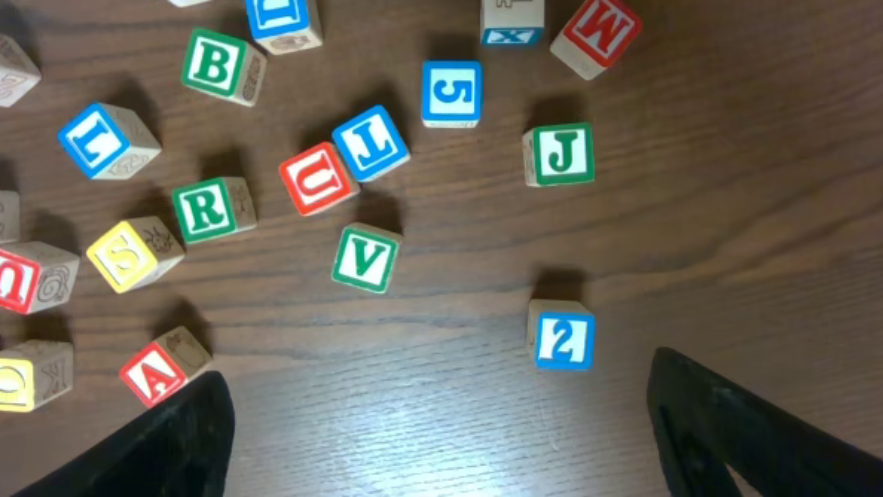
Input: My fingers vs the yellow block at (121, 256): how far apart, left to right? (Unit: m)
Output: left 0.164 m
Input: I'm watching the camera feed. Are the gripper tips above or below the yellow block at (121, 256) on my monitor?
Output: below
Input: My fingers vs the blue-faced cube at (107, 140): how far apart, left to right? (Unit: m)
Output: left 0.169 m
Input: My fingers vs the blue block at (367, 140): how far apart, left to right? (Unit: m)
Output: left 0.030 m
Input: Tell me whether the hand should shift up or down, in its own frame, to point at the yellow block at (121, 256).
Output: down
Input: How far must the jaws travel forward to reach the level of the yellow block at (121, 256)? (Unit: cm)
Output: 15.5 cm
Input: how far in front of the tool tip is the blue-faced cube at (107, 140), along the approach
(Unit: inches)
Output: 6.9 in
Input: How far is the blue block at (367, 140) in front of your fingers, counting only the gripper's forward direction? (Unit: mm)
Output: 172 mm
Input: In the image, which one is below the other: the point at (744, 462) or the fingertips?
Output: the point at (744, 462)
